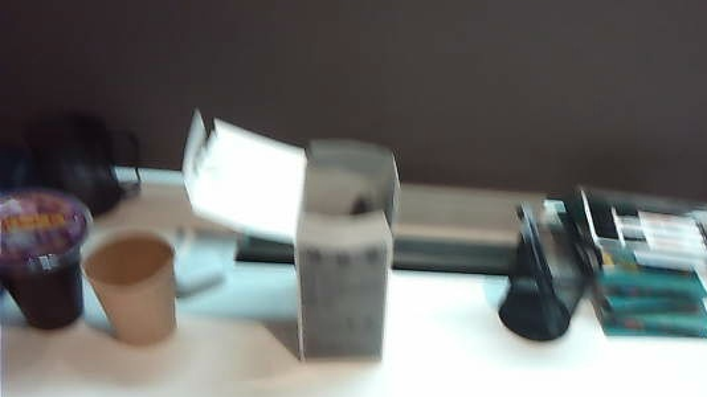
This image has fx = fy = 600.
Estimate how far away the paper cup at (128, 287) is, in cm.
56.2
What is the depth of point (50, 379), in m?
0.536
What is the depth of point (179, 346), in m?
0.582
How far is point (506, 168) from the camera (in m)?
0.756
